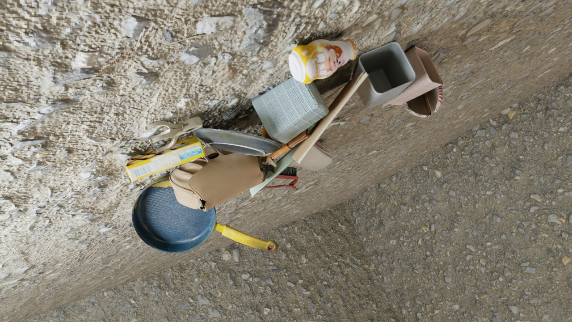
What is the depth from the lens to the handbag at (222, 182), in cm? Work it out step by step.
Edge pixels: (176, 199), (260, 157)
True span across the view ≈ 20.9 cm
Span in the image = √((260 - 176)² + (199 - 157)²) = 94 px
Focal length ≈ 410 px
Depth = focal length · true span / span in the image = 410 · 20.9 / 94 = 91.2 cm
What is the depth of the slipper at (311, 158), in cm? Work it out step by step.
Edge pixels: (278, 165), (322, 149)
True span across the view ≈ 14.1 cm
Span in the image = √((322 - 278)² + (165 - 149)²) = 47 px
Depth = focal length · true span / span in the image = 410 · 14.1 / 47 = 123.0 cm
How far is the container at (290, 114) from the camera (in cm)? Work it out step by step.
Edge pixels: (263, 125), (319, 91)
True span across the view ≈ 12.5 cm
Span in the image = √((319 - 263)² + (125 - 91)²) = 66 px
Depth = focal length · true span / span in the image = 410 · 12.5 / 66 = 77.7 cm
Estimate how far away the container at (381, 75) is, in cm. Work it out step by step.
Edge pixels: (357, 91), (411, 65)
True span across the view ≈ 12.4 cm
Span in the image = √((411 - 357)² + (91 - 65)²) = 60 px
Depth = focal length · true span / span in the image = 410 · 12.4 / 60 = 84.7 cm
